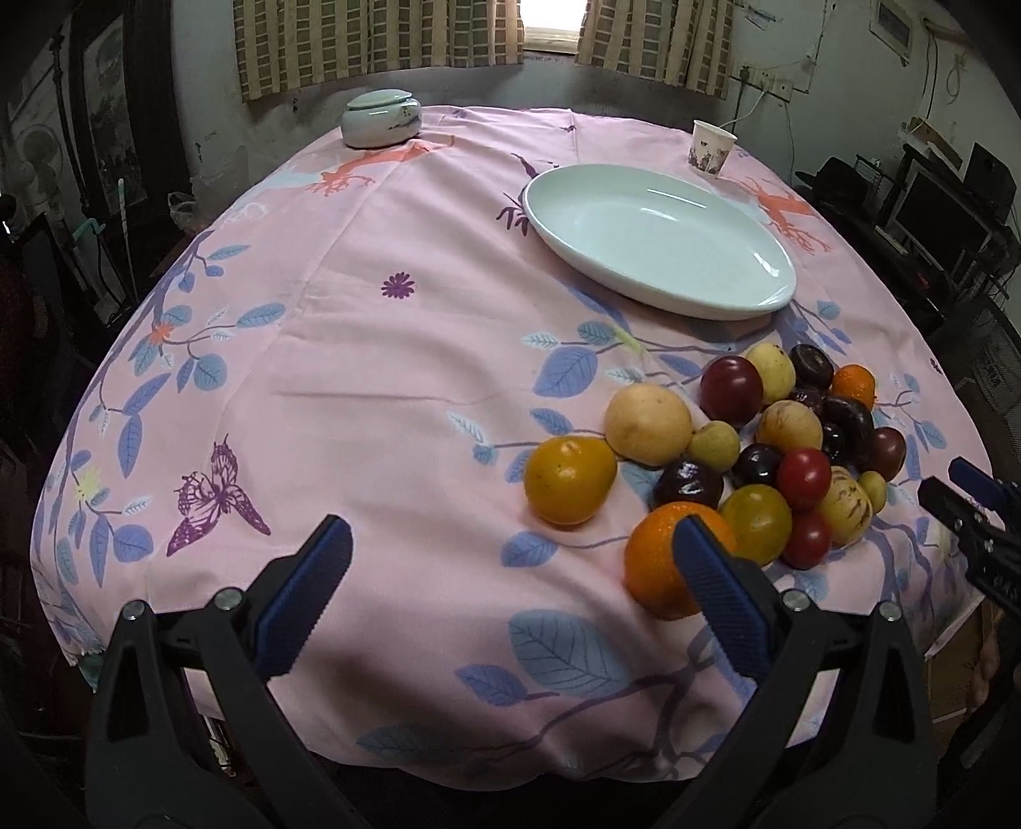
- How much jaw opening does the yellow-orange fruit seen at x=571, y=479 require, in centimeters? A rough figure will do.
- 4 centimeters
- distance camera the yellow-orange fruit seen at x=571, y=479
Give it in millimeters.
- 154 millimeters
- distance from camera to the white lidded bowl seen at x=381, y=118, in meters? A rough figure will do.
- 0.46 meters
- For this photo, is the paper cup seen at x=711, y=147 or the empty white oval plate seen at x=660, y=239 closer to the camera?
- the empty white oval plate
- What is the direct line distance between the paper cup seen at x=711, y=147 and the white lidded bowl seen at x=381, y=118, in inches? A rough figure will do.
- 20 inches
